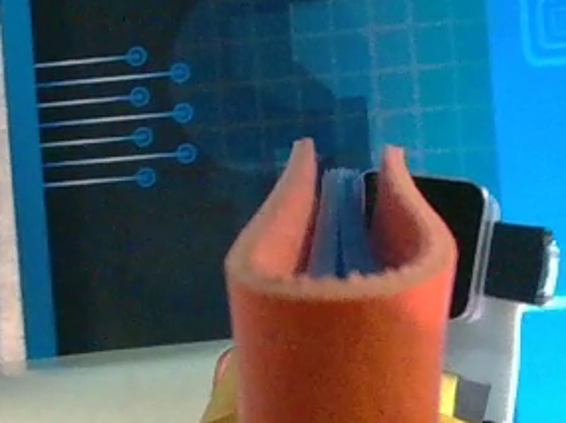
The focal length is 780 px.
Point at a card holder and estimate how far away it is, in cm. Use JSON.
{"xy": [340, 318], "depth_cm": 4.4}
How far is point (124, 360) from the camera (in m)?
0.49
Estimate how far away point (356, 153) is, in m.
0.70
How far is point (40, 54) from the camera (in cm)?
72.2
